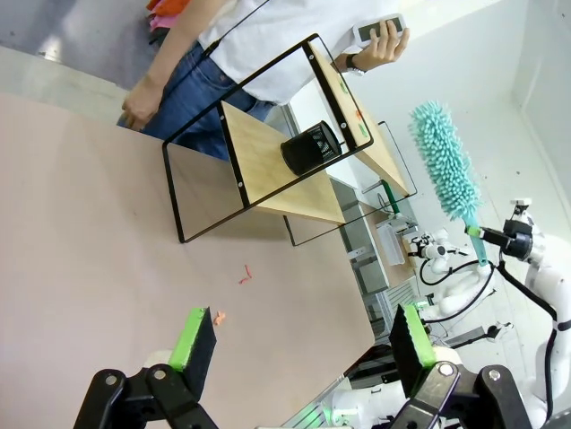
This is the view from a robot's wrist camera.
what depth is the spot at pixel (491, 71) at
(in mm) 2589 millimetres
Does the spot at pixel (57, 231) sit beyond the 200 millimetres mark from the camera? Yes
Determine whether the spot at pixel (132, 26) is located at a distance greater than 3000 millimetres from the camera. No
